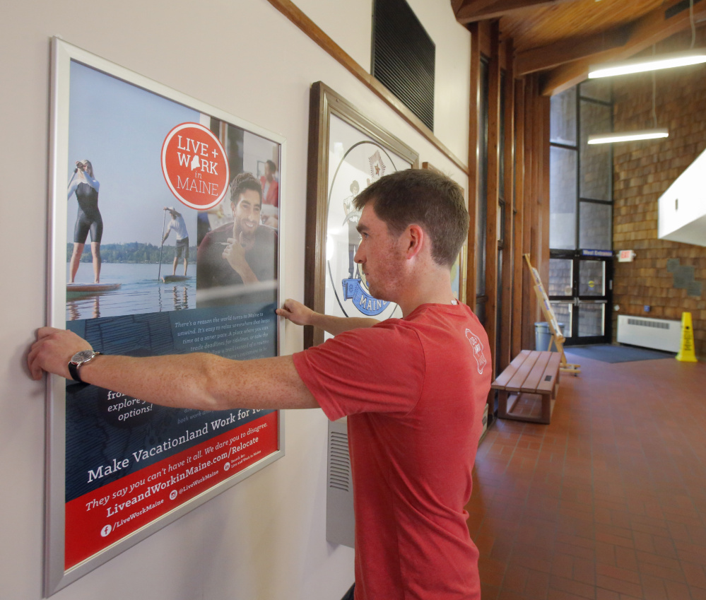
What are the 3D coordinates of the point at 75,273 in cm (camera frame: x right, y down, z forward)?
(-58, -6, 89)

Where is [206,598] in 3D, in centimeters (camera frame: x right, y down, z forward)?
(-44, 90, 127)

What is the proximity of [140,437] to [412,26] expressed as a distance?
2931 millimetres

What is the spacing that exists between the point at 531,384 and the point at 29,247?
4625mm

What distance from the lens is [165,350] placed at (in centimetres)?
109

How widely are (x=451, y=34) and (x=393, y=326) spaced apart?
382cm

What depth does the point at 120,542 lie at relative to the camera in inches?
39.0

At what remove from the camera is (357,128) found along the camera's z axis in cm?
205

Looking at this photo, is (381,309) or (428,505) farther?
(381,309)

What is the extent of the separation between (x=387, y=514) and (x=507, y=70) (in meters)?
6.78

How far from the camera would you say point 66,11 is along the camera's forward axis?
88cm

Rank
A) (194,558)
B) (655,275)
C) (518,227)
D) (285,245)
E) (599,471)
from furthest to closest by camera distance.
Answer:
(655,275) > (518,227) > (599,471) > (285,245) > (194,558)

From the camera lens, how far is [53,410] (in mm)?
855

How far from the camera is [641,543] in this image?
2623 millimetres

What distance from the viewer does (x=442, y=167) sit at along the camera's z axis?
3535mm

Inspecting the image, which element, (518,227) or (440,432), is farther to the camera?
(518,227)

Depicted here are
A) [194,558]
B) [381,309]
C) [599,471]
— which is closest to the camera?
[194,558]

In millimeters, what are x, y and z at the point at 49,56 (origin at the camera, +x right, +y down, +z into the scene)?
(-606, -486, 848)

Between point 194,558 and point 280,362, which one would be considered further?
point 194,558

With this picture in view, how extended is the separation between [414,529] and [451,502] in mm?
114

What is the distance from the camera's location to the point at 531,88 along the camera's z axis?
8.10 meters

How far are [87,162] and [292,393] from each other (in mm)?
654

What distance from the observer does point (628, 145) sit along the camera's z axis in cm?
1027
